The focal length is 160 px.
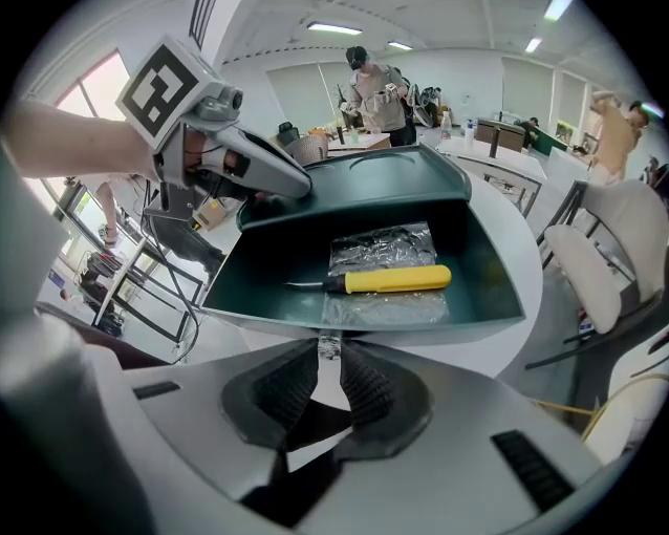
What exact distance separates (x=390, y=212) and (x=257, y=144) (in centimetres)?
16.0

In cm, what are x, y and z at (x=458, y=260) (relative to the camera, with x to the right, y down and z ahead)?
(12.8, -0.6, 14.0)

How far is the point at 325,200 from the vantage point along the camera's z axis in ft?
0.496

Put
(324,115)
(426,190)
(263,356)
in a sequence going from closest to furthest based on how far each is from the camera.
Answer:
1. (263,356)
2. (426,190)
3. (324,115)

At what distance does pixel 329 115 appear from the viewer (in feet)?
12.084

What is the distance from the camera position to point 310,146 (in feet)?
3.297

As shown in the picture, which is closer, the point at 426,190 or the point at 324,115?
the point at 426,190

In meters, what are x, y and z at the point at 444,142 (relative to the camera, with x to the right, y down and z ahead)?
(0.723, -0.814, 0.748)

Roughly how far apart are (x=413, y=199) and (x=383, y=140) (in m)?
1.640

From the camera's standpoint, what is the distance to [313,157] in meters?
1.060

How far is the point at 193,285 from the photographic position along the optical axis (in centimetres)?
135.5

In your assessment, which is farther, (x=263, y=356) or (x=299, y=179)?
(x=299, y=179)

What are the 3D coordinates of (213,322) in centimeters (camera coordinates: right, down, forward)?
(-100.9, 46.7, 109.5)

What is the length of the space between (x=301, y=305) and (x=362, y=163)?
0.200 meters

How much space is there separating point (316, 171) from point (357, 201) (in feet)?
0.399

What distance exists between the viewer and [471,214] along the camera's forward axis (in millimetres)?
109

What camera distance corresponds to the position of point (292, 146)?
106.2 centimetres

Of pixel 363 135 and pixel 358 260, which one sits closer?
pixel 358 260

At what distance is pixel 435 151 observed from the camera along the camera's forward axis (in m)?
0.144

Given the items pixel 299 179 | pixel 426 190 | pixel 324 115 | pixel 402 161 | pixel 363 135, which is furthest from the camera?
pixel 324 115

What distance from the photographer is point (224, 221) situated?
230.9 centimetres

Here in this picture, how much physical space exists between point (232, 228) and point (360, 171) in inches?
98.04
